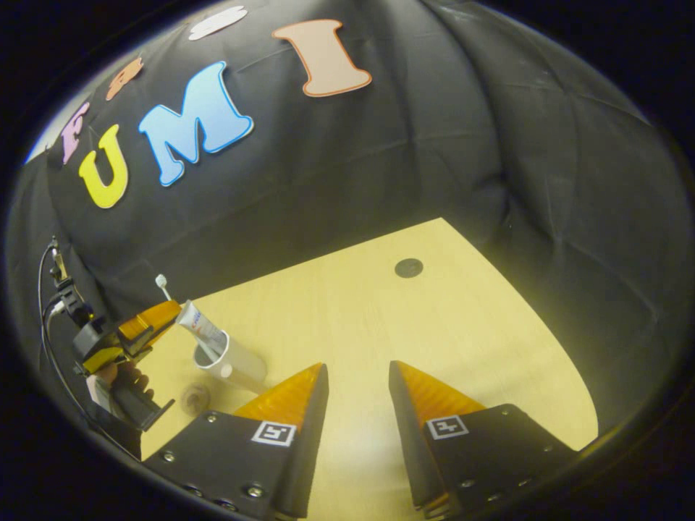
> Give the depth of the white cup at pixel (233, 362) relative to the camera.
Looks like 0.265 m.
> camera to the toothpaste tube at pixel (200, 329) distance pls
The depth is 0.259 m.
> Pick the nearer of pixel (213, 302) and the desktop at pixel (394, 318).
I'd say the desktop at pixel (394, 318).
